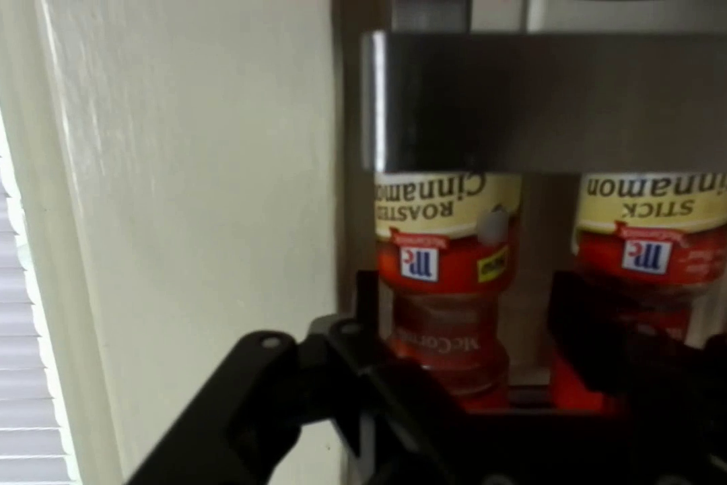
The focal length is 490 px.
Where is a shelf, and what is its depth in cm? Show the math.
Location: (571, 100)
Endpoints: (579, 172), (580, 34)
Size in the image = sqrt((580 - 579)^2 + (172 - 34)^2) = 138 px
True size ≈ 2.4 cm
Distance from the camera = focal length * true size / size in the image = 490 * 2.4 / 138 = 8.5 cm
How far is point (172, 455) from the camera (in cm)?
8.3
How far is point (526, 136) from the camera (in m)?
0.091
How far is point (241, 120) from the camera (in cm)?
14.9
